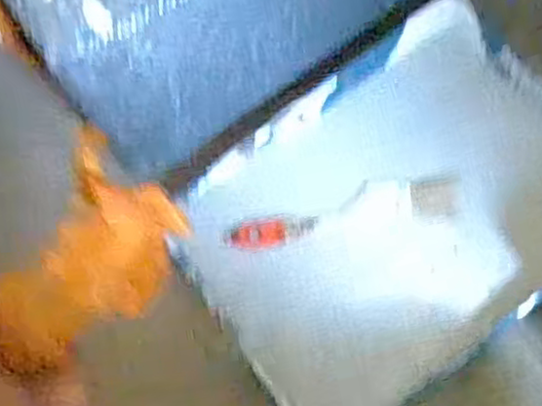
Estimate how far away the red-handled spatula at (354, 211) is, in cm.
63.4
